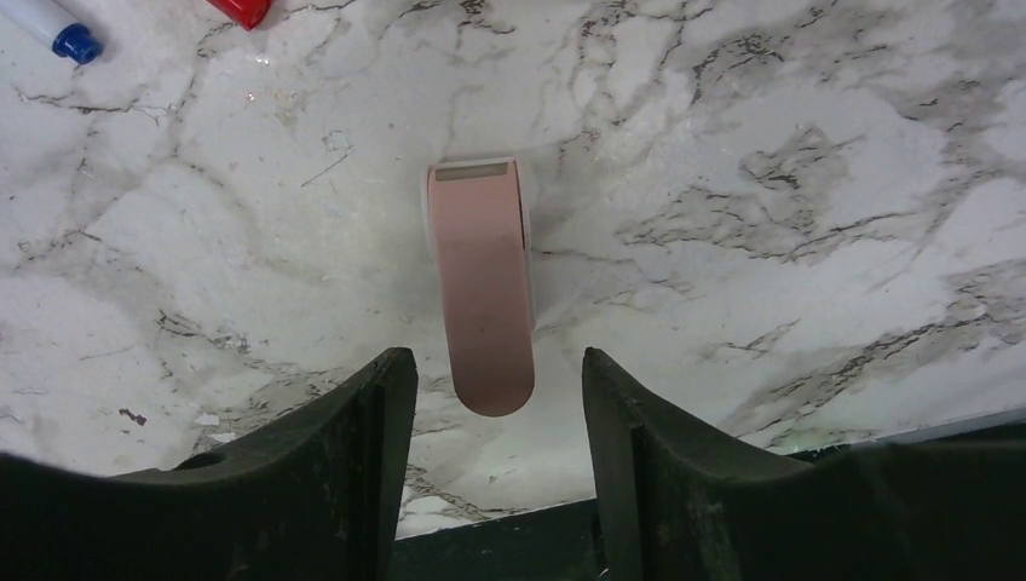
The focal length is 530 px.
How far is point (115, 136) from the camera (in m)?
0.143
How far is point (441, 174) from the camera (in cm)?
13.7
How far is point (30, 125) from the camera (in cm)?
14.1
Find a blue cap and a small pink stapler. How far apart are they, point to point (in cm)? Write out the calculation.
Blue cap: pixel (76, 45), depth ≈ 12.6 cm
Small pink stapler: pixel (479, 233), depth ≈ 12.7 cm
Difference across the image ≈ 10.8 cm
Depth difference = 12.7 - 12.6 = 0.1 cm
Distance = √(difference across the image² + depth difference²) = √(10.8² + 0.1²) = 10.8 cm
